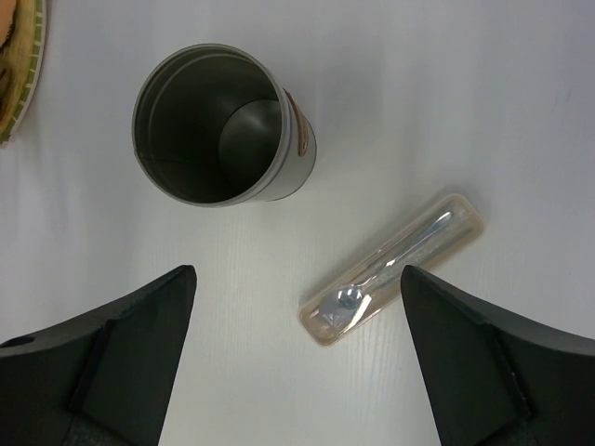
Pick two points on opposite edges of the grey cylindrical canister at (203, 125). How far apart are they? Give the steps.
Physical span ≈ 12.1 cm
Edges: (133, 134), (302, 114)
Span in the image = √((302 − 133)² + (134 − 114)²) = 170 px
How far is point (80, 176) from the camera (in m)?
0.42
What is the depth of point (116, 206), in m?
0.42
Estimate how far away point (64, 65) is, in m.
0.41
